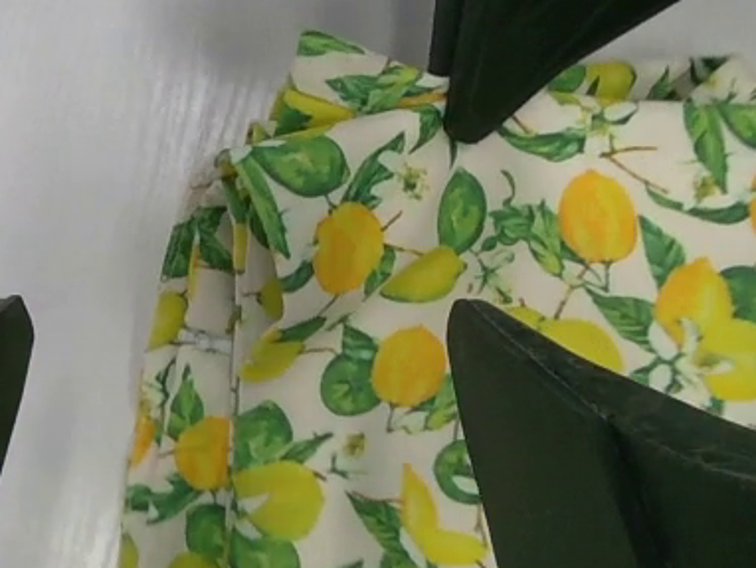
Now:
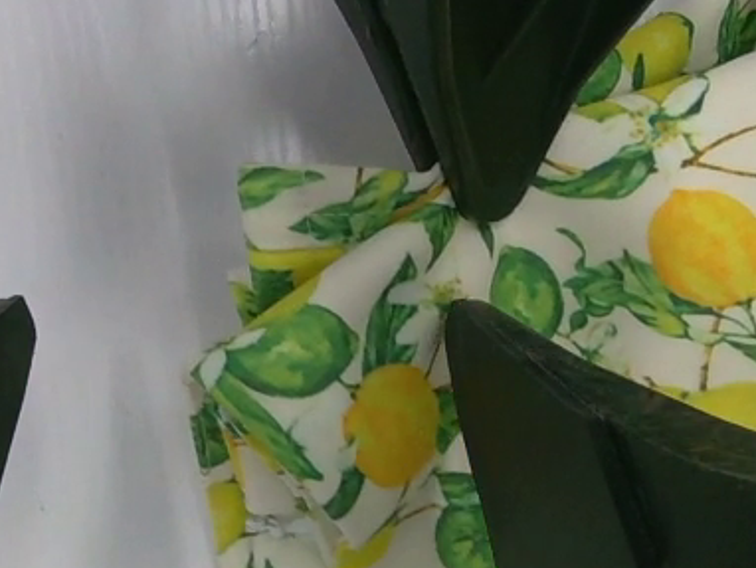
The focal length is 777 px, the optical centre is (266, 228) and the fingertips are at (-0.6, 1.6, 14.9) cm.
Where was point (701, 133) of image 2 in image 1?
[620, 139]
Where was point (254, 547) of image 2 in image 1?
[178, 353]
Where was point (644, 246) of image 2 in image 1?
[557, 201]
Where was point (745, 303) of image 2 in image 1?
[606, 263]
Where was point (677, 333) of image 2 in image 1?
[554, 272]
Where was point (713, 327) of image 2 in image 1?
[580, 274]
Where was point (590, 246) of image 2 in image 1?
[519, 190]
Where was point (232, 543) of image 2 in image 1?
[160, 346]
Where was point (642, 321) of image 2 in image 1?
[534, 256]
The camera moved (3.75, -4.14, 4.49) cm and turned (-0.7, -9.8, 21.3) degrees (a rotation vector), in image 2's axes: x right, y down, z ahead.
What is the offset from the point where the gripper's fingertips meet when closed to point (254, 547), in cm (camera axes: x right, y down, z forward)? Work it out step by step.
In image 1: (178, 353)
Lens distortion: small
With the camera's turn undone = (178, 353) rotated by (0.7, 9.8, -21.3) degrees = (358, 342)
Disparity in y = 342 − 547 = -205 px
Pixels from centre = 342 − 228 = 114 px
Depth = (focal length × move down − pixels from centre × move ahead) / disparity = (777 × (-4.14) − 114 × 4.49) / (-205) = (-3216.78 − 511.86) / (-205) = -3728.64 / (-205) = 18.2 cm
Right of the camera = (x − centre x) × depth / focal length = (254 − 266) × 18.2 / 777 = -0.3 cm
Down from the camera = (y − centre y) × depth / focal length = (547 − 228) × 18.2 / 777 = 7.5 cm
Offset = (right, down, depth) − fingertips = (-0.3, 7.5, 18.2) − (-0.6, 1.6, 14.9) = (0.3, 5.9, 3.3) cm
Would the fingertips close on that exact spot? no
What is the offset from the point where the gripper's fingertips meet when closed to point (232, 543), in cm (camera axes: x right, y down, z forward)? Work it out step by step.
In image 1: (160, 346)
Lens distortion: small
With the camera's turn undone = (160, 346) rotated by (0.7, 9.8, -21.3) degrees = (339, 342)
Disparity in y = 342 − 543 = -201 px
Pixels from centre = 342 − 228 = 114 px
Depth = (focal length × move down − pixels from centre × move ahead) / disparity = (777 × (-4.14) − 114 × 4.49) / (-201) = (-3216.78 − 511.86) / (-201) = -3728.64 / (-201) = 18.6 cm
Right of the camera = (x − centre x) × depth / focal length = (232 − 266) × 18.6 / 777 = -0.8 cm
Down from the camera = (y − centre y) × depth / focal length = (543 − 228) × 18.6 / 777 = 7.5 cm
Offset = (right, down, depth) − fingertips = (-0.8, 7.5, 18.6) − (-0.6, 1.6, 14.9) = (-0.2, 5.9, 3.7) cm
Would the fingertips close on that exact spot? no
